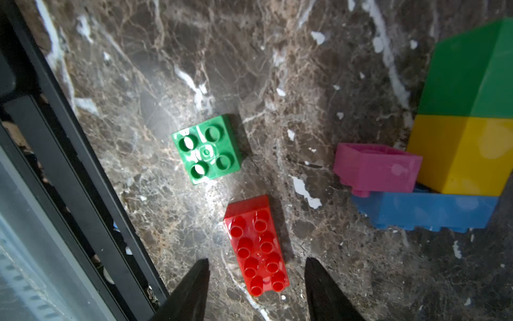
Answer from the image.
Direction to move the gripper sideways, away from the pink brick at (373, 167): left.
The correct sideways move for the gripper to avoid the green brick at (205, 143) is to the right.
Gripper direction (vertical, image) to get closer to the pink brick at (373, 167): up.
